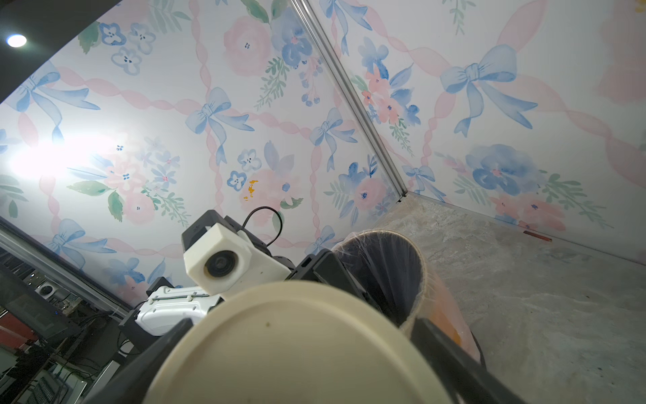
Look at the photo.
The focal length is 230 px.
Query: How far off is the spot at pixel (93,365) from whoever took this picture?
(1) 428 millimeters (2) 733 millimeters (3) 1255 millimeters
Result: 2
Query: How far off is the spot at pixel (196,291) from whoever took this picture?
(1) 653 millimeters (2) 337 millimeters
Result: 2
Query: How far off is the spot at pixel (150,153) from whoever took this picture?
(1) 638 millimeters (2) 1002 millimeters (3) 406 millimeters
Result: 1
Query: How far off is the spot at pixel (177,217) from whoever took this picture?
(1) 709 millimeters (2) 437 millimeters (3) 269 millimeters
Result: 1
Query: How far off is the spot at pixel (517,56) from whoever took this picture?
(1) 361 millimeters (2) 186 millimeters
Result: 1
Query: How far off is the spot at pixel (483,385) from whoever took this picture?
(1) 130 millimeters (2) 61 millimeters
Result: 2
